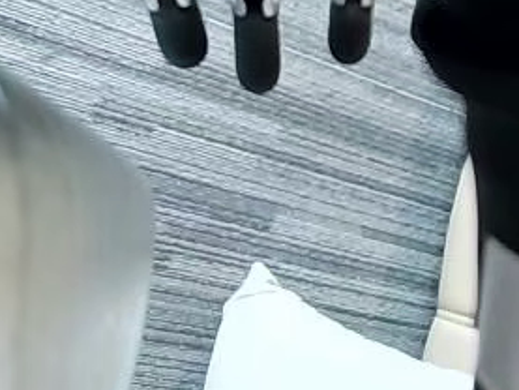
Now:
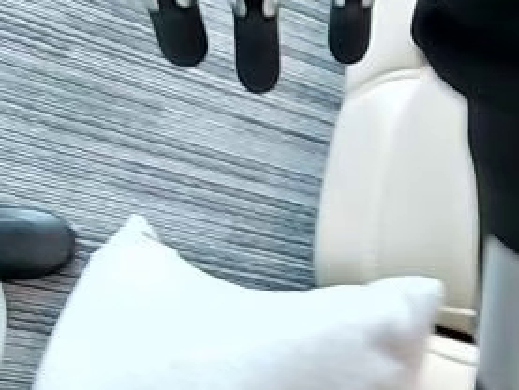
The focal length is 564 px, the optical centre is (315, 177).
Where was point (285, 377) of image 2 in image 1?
out of view
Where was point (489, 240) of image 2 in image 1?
on the gripper
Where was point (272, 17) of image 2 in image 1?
on the gripper
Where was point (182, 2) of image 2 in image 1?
on the gripper
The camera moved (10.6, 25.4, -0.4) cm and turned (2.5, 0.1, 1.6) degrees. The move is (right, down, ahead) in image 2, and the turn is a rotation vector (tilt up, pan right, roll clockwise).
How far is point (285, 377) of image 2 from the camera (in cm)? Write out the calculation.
Same point in image 1: out of view, so can't triangulate
Estimated depth: about 26.4 cm
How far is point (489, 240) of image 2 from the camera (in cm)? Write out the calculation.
Same point in image 1: it moves with the camera, so can't triangulate
Estimated depth: about 7.5 cm
